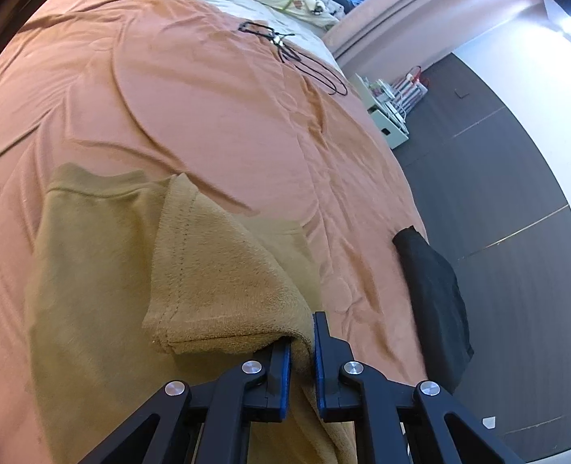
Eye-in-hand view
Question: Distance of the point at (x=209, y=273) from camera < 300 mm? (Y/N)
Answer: Y

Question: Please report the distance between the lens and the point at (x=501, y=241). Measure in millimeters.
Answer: 942 mm

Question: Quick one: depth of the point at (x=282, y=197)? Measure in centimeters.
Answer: 31.9 cm

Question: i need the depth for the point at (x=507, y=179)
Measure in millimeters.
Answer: 934 mm

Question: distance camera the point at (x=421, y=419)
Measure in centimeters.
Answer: 4.9 cm

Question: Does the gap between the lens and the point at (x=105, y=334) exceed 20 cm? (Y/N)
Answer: N

